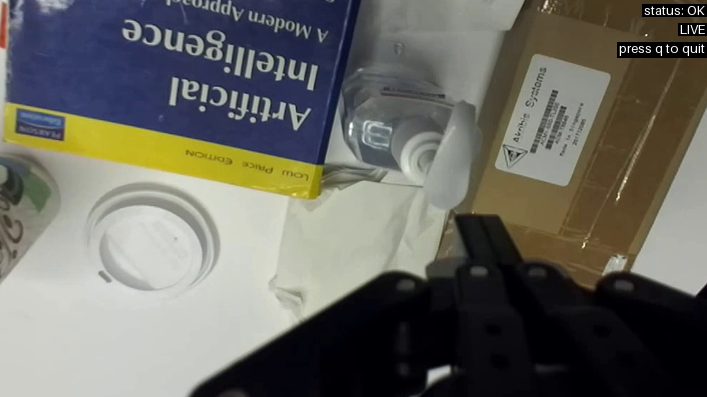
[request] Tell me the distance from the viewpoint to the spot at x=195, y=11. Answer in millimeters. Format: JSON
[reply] {"result_mm": 295}
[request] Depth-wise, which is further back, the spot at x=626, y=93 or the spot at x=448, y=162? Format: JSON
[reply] {"result": "spot at x=626, y=93"}
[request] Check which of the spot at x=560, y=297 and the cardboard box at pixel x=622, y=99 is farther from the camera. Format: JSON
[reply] {"result": "cardboard box at pixel x=622, y=99"}
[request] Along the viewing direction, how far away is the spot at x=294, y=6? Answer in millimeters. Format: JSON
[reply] {"result_mm": 299}
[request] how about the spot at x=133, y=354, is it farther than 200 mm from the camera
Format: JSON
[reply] {"result": true}
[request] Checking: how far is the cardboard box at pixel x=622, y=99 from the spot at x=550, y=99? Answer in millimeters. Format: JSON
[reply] {"result_mm": 45}
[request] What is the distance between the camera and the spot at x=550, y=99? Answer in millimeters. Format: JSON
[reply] {"result_mm": 325}
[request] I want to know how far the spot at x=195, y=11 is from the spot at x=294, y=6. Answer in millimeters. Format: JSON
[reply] {"result_mm": 55}
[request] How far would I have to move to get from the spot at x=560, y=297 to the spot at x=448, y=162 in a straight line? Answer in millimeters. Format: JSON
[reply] {"result_mm": 101}
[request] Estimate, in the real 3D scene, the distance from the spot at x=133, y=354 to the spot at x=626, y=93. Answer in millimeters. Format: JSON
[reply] {"result_mm": 411}
